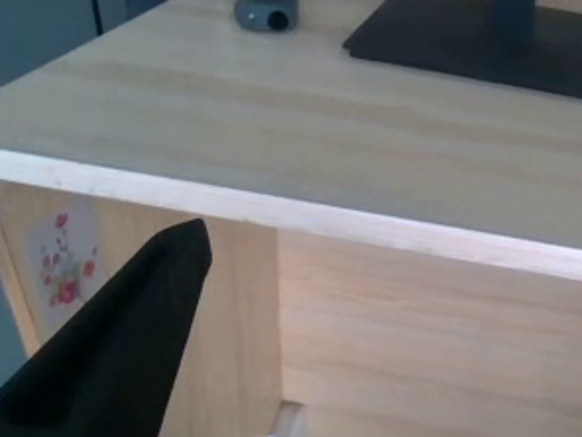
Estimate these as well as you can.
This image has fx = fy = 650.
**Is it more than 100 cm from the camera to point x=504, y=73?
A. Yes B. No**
B.

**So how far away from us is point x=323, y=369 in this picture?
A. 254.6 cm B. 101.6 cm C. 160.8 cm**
B.

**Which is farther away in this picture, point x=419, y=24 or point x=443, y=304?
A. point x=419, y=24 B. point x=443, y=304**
B.

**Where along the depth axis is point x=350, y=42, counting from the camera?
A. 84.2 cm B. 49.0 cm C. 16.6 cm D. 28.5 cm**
B.

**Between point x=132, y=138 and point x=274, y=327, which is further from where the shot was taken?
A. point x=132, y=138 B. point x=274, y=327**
B.

